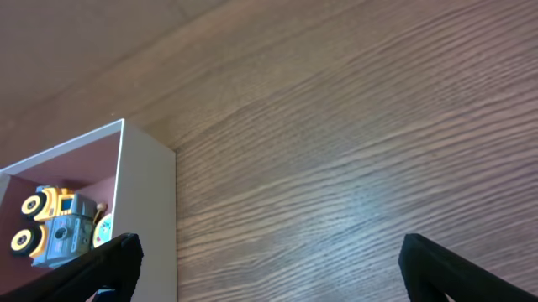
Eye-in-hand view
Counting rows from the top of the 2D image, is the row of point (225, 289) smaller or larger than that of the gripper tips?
The row number is larger for point (225, 289).
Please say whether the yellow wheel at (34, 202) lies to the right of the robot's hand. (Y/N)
N
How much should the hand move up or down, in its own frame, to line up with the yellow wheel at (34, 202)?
The gripper should go 12.6 centimeters down.
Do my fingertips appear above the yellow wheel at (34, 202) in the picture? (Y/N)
N.
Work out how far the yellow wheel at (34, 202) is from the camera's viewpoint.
The depth is 33.3 centimeters.
